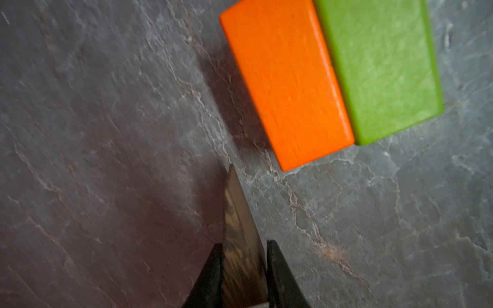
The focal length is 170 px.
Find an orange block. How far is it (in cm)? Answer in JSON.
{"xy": [273, 31], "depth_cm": 5.8}
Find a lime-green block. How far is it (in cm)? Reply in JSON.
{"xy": [377, 33], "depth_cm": 5.6}
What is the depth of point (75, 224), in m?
0.137
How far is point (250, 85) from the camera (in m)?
0.064
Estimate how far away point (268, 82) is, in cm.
6.3
